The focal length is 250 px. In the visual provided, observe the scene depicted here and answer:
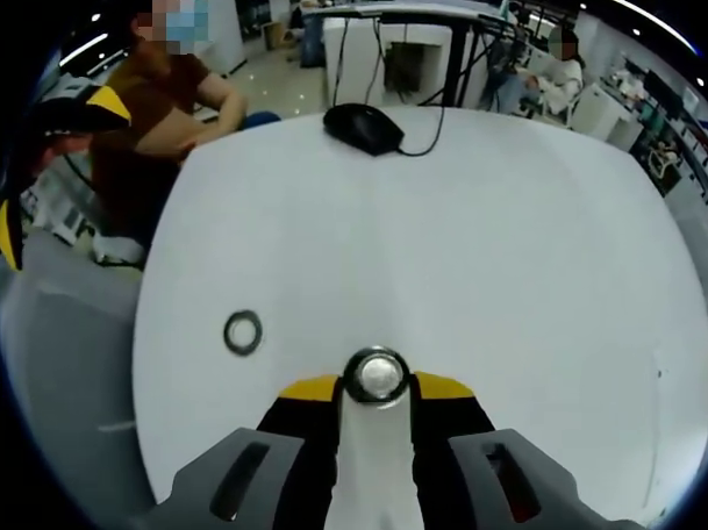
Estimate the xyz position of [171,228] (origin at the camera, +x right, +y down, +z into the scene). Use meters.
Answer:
(-0.215, -0.043, 0.229)

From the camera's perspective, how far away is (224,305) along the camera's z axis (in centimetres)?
18.1

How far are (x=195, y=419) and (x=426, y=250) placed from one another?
0.769 ft

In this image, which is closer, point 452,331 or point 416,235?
point 452,331

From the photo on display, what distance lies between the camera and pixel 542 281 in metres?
0.17

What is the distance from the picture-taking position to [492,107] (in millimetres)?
1302

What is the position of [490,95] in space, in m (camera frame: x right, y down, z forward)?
(0.976, -1.254, 1.290)

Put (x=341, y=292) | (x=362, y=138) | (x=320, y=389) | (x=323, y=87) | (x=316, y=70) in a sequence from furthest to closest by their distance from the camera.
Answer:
(x=316, y=70)
(x=323, y=87)
(x=362, y=138)
(x=341, y=292)
(x=320, y=389)

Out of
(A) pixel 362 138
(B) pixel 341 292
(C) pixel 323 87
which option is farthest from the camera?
(C) pixel 323 87

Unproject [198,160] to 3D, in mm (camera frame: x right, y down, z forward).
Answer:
(-233, -154, 290)

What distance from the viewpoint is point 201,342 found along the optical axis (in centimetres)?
16.7

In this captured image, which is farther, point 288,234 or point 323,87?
point 323,87

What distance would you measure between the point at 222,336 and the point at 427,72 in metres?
2.07

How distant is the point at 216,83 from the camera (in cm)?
42.1

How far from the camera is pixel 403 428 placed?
132mm

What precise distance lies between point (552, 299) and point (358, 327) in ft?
0.56

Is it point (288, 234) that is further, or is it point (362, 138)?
point (362, 138)

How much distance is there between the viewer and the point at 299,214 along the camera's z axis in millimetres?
220

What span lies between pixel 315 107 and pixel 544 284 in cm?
222.6

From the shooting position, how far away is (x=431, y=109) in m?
0.32

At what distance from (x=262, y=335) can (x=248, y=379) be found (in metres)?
0.04

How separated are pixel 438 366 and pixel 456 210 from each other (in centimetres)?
14.1

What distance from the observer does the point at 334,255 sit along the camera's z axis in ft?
0.65
